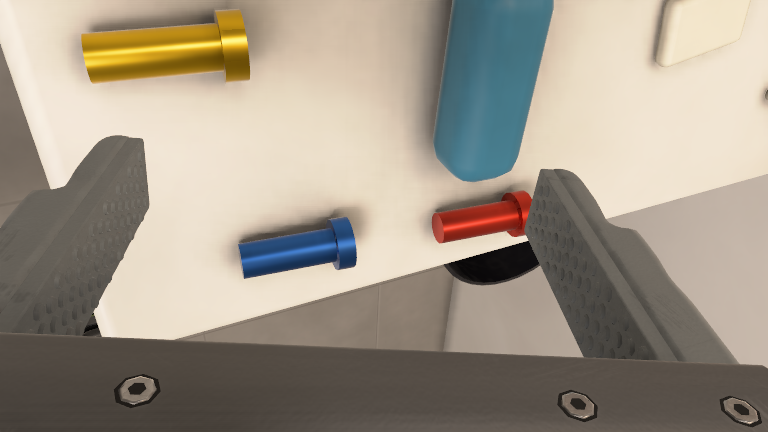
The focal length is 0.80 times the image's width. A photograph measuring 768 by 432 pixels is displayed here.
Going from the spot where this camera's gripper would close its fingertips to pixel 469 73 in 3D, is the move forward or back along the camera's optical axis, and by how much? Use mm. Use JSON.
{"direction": "forward", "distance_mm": 80}

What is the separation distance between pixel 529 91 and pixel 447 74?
34 mm

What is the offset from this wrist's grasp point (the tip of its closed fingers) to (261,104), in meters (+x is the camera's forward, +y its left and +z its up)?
(0.080, 0.038, 0.036)

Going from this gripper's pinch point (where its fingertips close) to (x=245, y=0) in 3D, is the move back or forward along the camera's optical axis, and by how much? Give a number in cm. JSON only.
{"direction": "forward", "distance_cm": 5.5}

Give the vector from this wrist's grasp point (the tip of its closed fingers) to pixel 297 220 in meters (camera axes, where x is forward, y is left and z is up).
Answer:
(0.121, 0.030, -0.010)

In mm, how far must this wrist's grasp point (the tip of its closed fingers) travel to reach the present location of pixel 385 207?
140

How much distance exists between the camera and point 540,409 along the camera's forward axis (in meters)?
0.07

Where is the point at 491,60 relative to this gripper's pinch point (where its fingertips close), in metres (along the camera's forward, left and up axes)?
(0.073, -0.051, 0.052)

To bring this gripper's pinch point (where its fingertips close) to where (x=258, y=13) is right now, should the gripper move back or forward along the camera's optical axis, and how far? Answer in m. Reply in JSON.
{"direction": "forward", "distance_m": 0.059}

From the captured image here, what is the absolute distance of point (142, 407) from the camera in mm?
66

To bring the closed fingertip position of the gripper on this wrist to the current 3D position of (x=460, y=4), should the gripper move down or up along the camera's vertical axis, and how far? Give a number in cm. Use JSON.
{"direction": "up", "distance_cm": 7.4}

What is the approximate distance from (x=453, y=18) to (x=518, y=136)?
2.23 inches

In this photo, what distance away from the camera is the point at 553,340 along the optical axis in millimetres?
1335

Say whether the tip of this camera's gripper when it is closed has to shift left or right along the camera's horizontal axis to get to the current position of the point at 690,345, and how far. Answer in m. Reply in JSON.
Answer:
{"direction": "right", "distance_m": 0.062}

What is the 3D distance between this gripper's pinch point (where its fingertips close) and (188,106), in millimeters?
99

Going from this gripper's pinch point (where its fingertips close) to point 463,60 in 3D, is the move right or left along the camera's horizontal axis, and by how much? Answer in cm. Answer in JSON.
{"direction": "right", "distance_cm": 4.1}

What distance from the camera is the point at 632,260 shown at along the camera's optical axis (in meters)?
0.13

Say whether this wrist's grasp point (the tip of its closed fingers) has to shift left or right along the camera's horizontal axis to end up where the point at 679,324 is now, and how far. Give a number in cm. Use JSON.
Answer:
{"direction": "right", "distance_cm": 6.2}

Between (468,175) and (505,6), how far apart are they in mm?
73

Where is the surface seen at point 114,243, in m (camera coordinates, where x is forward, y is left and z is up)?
(0.134, 0.058, -0.006)
